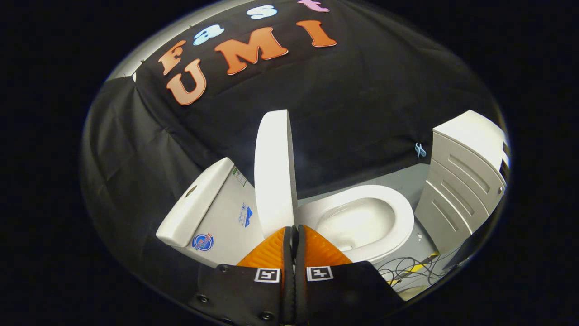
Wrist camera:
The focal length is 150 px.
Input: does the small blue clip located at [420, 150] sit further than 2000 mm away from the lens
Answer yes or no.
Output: no
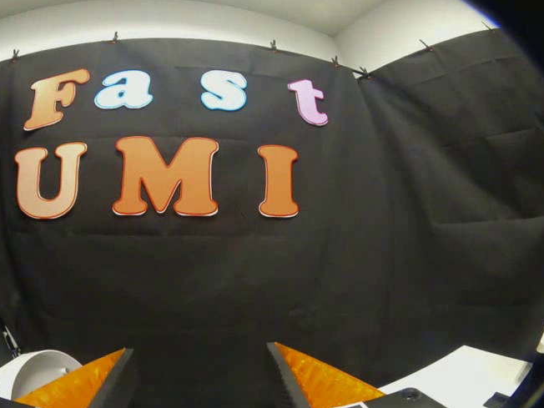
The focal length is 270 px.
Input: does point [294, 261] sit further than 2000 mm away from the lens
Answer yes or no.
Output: no
